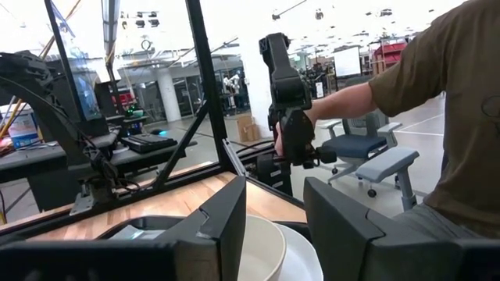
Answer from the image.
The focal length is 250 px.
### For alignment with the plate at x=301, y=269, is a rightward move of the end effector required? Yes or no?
yes

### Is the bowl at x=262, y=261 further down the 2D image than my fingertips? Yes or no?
yes

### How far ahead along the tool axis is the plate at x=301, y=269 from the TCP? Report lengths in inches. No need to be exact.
~7 in

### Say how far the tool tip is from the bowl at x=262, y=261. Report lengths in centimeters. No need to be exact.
~29 cm

